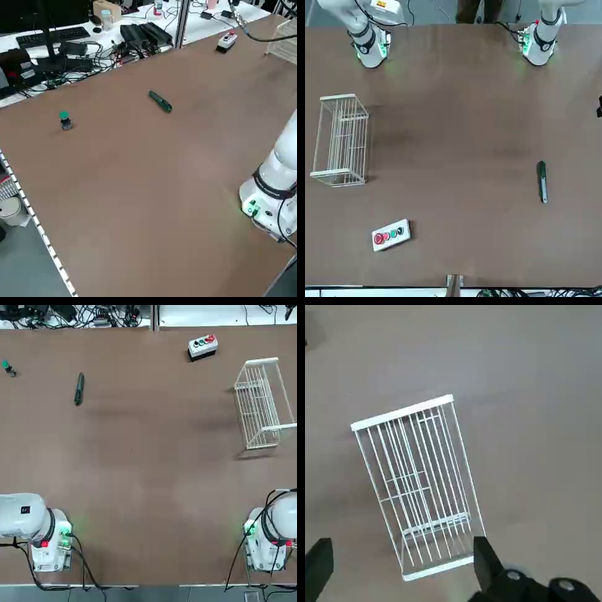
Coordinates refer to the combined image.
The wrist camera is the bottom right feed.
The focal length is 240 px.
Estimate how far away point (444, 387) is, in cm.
56.1
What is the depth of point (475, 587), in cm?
65.7
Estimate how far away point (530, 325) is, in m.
0.546
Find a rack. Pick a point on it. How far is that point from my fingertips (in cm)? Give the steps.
Where the fingertips would meet: at (405, 538), depth ≈ 15.6 cm
Rack: at (417, 485), depth ≈ 58.8 cm
Forward = object depth − fingertip depth = 58.8 − 15.6 = 43.2 cm
Right of the fingertips ≈ 0.7 cm
Down from the fingertips ≈ 1.9 cm
Distance = √(forward² + right² + down²) = √(43.2² + 0.7² + 1.9²) = 43.2 cm
